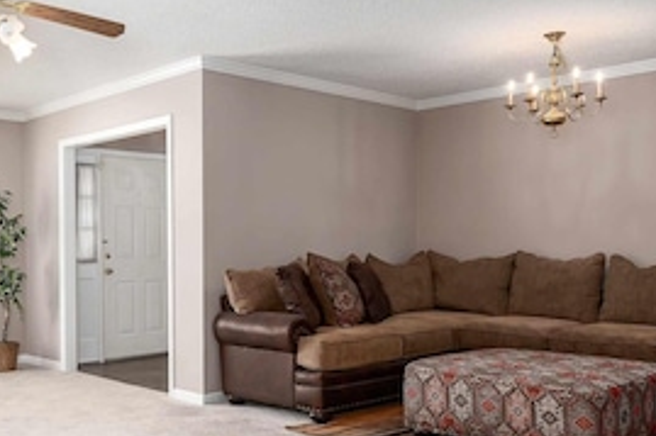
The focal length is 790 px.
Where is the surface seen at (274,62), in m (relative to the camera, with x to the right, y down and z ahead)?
(-0.43, -1.17, 6.04)

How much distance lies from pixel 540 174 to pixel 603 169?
52 centimetres

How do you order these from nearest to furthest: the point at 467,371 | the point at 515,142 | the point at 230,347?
the point at 467,371
the point at 230,347
the point at 515,142

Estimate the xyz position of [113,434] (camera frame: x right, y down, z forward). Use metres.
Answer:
(-1.30, 1.31, 4.58)

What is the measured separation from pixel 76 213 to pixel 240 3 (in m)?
3.65

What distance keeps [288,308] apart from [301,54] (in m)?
1.84

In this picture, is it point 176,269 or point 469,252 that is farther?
point 469,252

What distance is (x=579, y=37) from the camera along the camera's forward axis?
568 centimetres

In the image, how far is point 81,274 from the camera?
25.0 ft

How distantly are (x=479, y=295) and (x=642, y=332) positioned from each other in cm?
156

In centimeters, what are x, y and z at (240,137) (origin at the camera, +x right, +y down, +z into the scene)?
(-69, -61, 602)

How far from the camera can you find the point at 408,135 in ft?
25.5

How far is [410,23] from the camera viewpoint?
16.8ft

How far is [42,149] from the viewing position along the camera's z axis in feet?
23.9

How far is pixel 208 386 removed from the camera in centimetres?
567

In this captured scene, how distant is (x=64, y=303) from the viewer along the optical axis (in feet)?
23.0

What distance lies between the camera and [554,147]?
7008 millimetres

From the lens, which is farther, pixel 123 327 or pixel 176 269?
pixel 123 327

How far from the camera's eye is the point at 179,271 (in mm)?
5869

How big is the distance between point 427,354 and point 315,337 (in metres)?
1.16

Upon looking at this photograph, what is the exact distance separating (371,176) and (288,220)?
1.16 metres

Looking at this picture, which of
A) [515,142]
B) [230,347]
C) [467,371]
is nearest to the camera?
[467,371]
